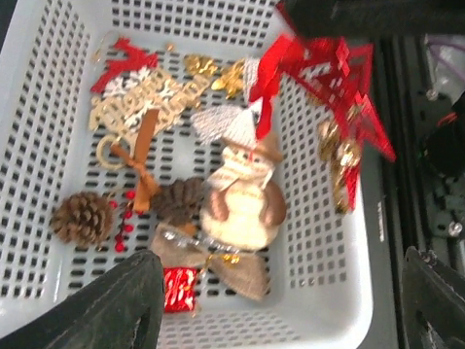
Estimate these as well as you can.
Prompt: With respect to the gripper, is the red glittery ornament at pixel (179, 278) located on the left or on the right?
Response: Confirmed: left.

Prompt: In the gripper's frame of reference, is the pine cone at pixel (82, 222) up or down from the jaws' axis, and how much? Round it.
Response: The up/down move of the end effector in its own frame that lines it up with the pine cone at pixel (82, 222) is 11 cm down.

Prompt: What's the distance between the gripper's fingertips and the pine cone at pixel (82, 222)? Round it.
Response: I estimate 26 cm.

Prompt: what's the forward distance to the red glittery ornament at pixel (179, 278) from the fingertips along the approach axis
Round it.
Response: Estimated 15 cm.

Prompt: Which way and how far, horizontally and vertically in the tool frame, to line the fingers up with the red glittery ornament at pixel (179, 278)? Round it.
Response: The gripper should go 8 cm left and 16 cm down.

